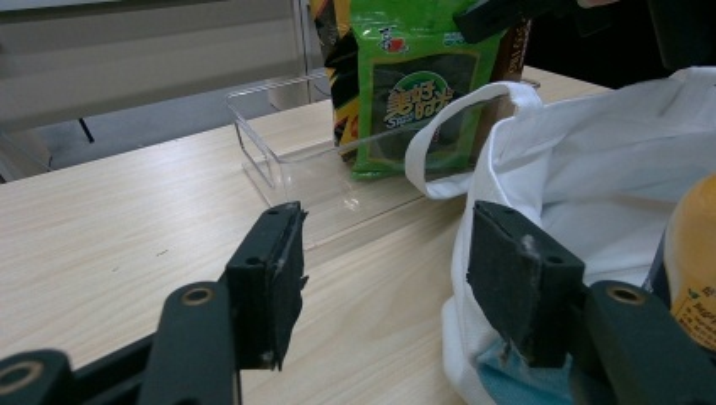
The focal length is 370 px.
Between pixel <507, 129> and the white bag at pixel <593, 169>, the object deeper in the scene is the white bag at pixel <593, 169>.
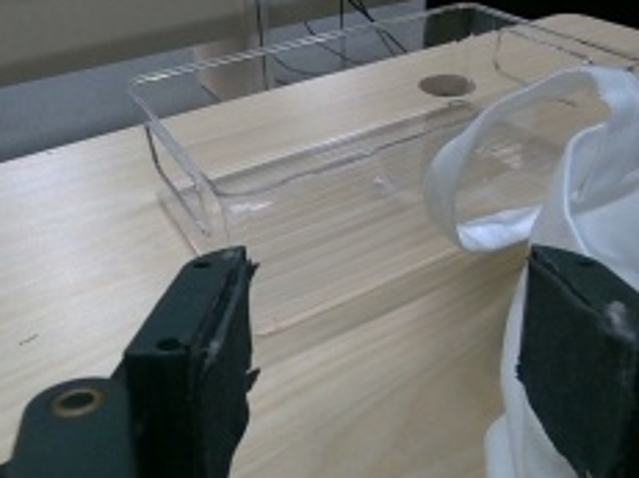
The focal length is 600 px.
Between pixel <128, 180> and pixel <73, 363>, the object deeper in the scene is pixel <128, 180>.
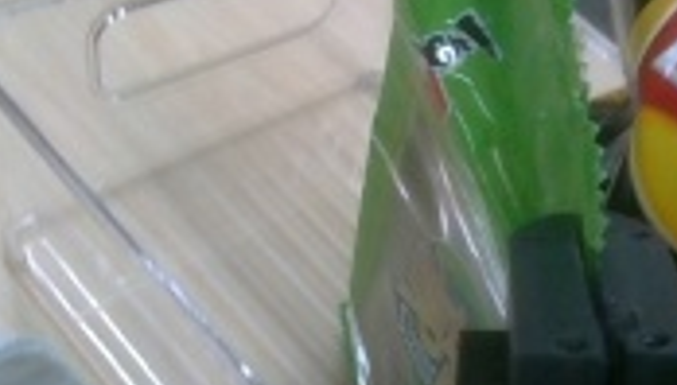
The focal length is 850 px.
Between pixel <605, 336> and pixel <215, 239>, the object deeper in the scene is pixel <215, 239>.
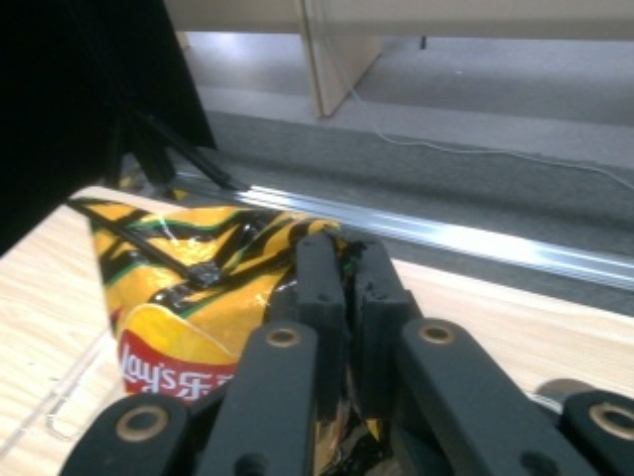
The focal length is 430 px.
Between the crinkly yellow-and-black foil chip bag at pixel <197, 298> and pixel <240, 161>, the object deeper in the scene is pixel <240, 161>.
